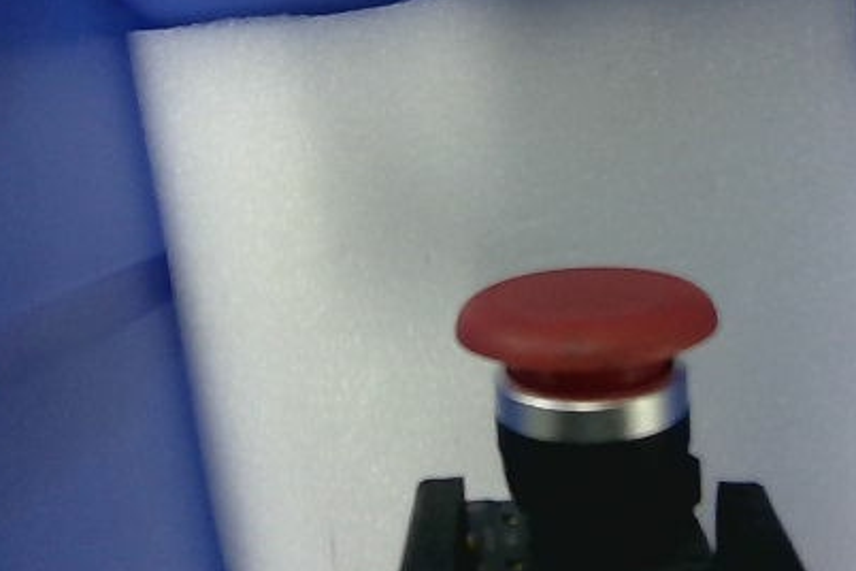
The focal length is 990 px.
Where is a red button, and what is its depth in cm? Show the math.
Pixel: (575, 333)
Edges: (456, 333), (710, 333)
Apparent size = 710 - 456 = 254 px
True size ≈ 3.7 cm
Distance from the camera = focal length * true size / apparent size = 990 * 3.7 / 254 = 14.4 cm
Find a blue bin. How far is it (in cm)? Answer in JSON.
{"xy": [26, 529], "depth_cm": 16.7}
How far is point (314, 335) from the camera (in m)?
0.237
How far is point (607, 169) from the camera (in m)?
0.233
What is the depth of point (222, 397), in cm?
23.8
